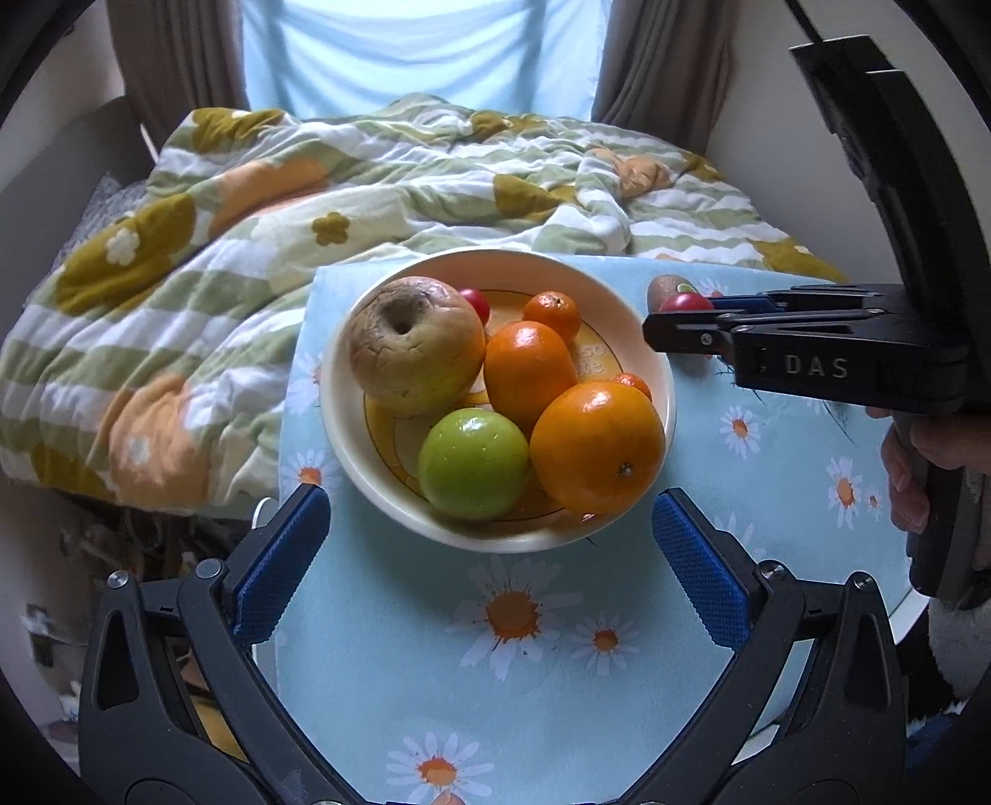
the green apple located at (472,468) width across ... 1.9 inches
distance camera to the green apple located at (472,468) ... 6.0 inches
farther item, the large orange located at (596,443) vs the cream ceramic bowl located at (376,448) ... The cream ceramic bowl
